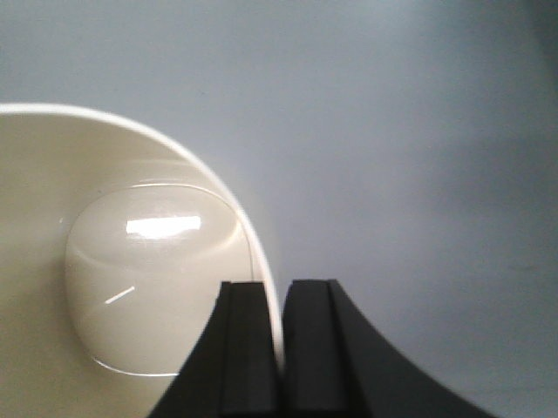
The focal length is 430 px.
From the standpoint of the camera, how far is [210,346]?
0.286 ft

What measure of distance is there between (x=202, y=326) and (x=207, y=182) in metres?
0.080

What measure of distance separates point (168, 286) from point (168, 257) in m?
0.013

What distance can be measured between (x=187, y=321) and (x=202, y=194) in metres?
0.059

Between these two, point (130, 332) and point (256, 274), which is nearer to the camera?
point (130, 332)

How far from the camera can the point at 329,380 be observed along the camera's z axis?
0.079 m

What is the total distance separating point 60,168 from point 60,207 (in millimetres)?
24

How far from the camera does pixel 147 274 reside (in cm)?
18.4

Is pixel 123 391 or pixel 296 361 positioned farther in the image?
pixel 123 391

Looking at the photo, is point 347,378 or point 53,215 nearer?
point 347,378

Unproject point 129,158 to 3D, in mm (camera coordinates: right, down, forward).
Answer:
(-55, -13, 159)

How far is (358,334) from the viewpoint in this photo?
8.9cm

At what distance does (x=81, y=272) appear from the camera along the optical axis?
181mm

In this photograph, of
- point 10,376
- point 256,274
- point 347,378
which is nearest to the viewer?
point 347,378

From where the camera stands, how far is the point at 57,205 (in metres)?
0.167

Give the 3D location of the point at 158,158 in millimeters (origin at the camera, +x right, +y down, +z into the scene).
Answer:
(-48, -14, 172)

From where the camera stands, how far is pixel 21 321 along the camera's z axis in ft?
0.535

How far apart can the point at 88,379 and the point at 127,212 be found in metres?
0.068

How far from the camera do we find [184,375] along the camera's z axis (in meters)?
0.078

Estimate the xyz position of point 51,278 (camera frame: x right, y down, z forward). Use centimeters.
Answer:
(-9.1, 3.4, 17.5)

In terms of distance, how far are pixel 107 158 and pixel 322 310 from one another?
0.325ft

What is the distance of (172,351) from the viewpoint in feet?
0.573

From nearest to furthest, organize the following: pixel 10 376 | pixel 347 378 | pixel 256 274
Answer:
pixel 347 378
pixel 10 376
pixel 256 274
